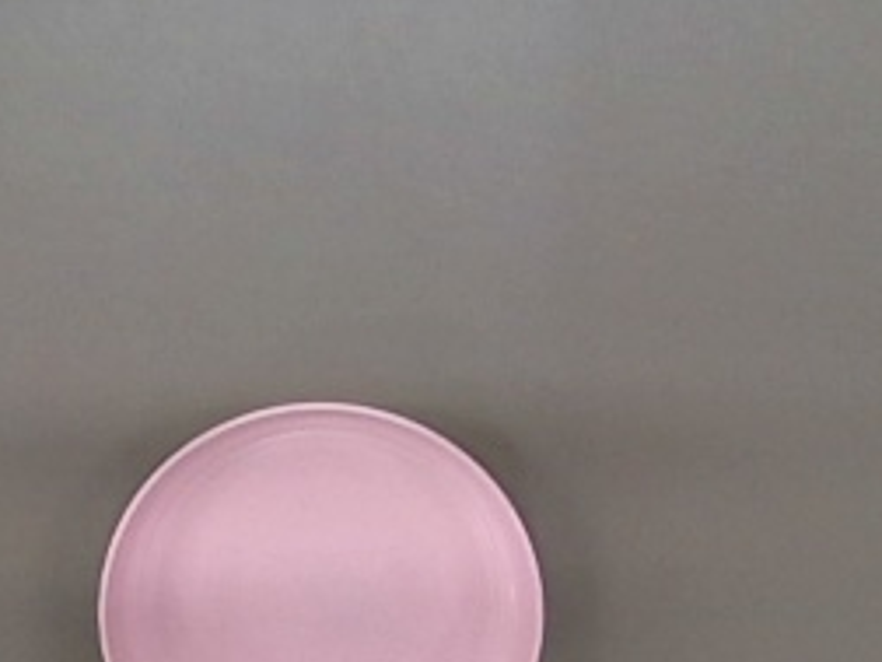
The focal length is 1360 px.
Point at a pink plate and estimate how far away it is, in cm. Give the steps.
Position in the image: (323, 607)
Opposite edges: (103, 612), (540, 612)
Size in pixels = 540 − 103 = 437 px
True size ≈ 19.6 cm
Distance = focal length × true size ÷ size in pixels = 1360 × 19.6 ÷ 437 = 61.0 cm
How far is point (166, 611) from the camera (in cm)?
62.2
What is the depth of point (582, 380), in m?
0.606
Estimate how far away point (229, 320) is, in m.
0.604
